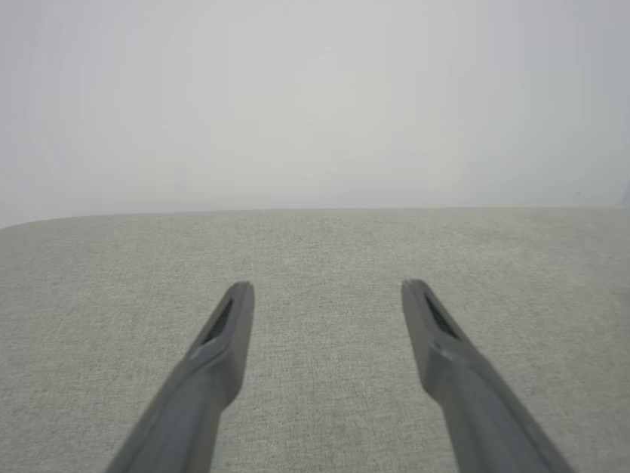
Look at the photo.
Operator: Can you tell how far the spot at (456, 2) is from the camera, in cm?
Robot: Around 48.1 centimetres.
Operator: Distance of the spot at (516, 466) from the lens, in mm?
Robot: Around 56 millimetres.
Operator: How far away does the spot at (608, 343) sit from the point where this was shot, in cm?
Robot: Around 25.4 centimetres.
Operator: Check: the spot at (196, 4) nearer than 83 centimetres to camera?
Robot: Yes.
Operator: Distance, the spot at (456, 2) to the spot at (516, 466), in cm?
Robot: Around 57.1 centimetres.
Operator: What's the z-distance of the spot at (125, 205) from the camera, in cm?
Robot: Around 58.4 centimetres.
